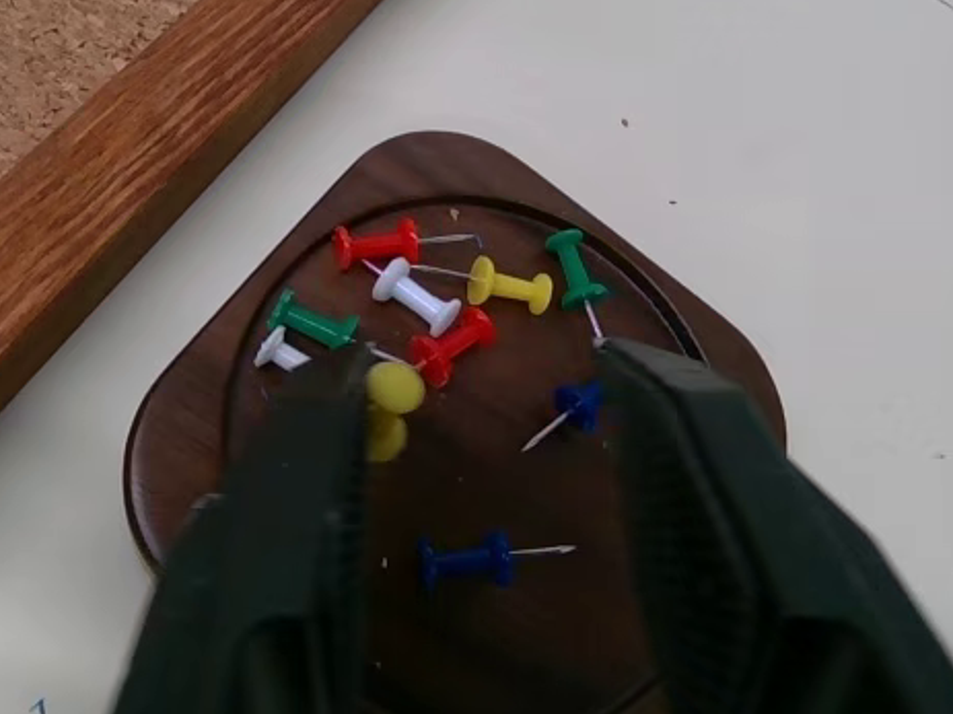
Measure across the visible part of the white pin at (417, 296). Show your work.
Physical size ≈ 1.7 cm
Edges: (364, 263), (453, 319)
Apparent size = √((453 − 364)² + (319 − 263)²) = 105 px
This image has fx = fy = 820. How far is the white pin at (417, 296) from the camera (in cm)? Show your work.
Depth = focal length × physical size ÷ apparent size = 820 × 1.7 ÷ 105 = 13.3 cm
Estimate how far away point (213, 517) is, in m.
0.066
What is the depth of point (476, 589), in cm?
12.1
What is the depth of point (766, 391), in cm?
14.5
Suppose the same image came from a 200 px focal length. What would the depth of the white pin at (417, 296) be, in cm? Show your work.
Depth = focal length × physical size ÷ apparent size = 200 × 1.7 ÷ 105 = 3.2 cm
